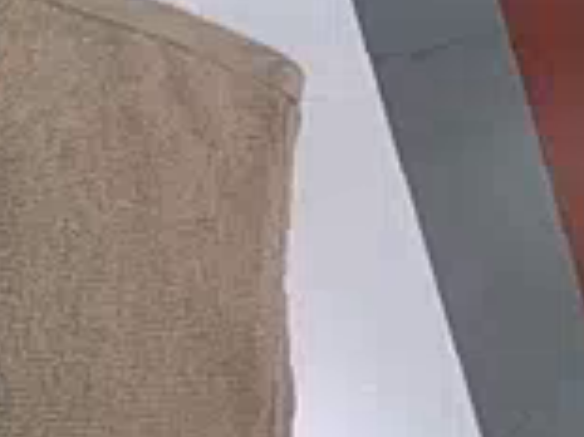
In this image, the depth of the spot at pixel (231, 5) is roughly 0.30 metres.
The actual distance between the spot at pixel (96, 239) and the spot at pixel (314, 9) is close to 0.14 metres.
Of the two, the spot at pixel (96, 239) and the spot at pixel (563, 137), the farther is the spot at pixel (563, 137).
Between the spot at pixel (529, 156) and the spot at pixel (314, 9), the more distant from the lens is the spot at pixel (529, 156).
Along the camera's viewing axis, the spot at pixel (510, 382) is 1.80 metres out.
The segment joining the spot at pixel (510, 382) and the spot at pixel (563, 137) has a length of 0.67 metres.
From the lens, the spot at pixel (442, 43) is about 1.79 metres away.
